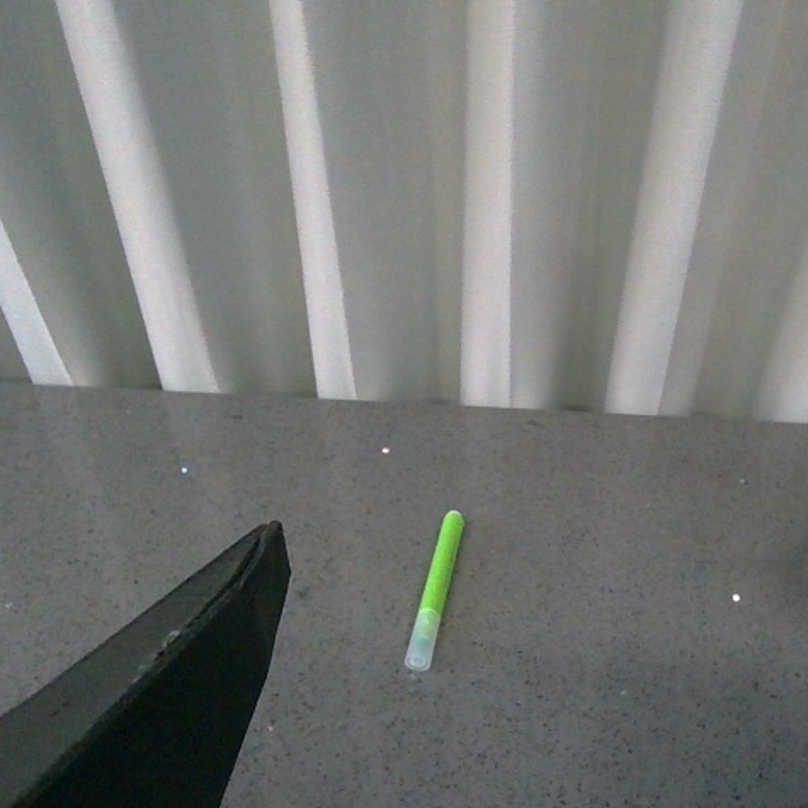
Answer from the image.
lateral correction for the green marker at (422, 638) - Left by 5 cm.
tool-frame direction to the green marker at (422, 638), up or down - Down.
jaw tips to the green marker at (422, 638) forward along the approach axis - 22 cm.
